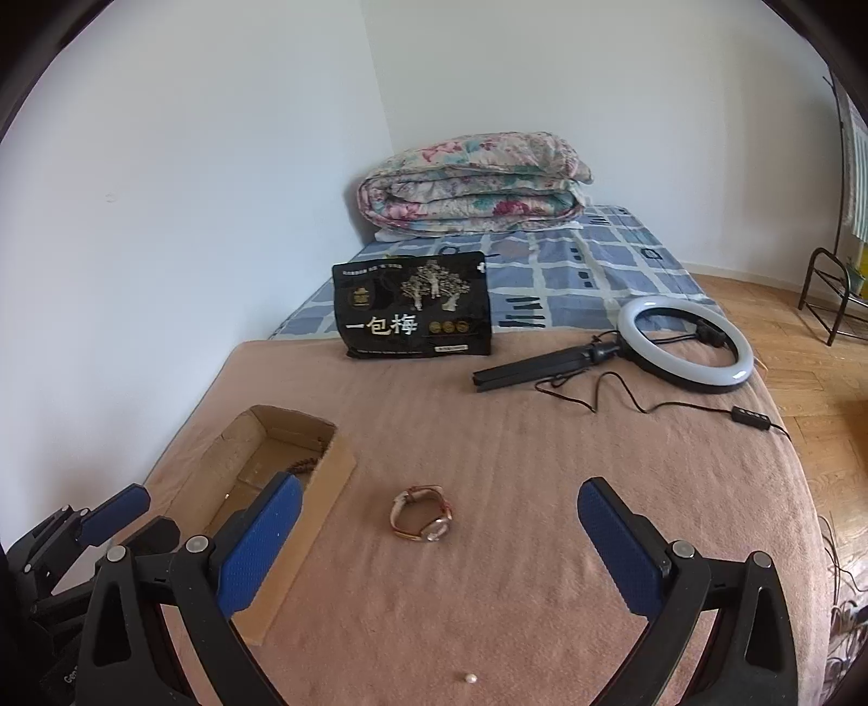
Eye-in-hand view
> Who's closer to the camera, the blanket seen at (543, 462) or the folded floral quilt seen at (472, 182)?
The blanket
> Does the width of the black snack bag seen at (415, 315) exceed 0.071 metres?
Yes
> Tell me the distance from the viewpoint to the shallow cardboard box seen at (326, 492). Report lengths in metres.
0.320 metres
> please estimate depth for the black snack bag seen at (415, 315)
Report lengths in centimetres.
48.7 centimetres
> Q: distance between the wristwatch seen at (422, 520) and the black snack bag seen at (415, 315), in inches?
11.5 inches
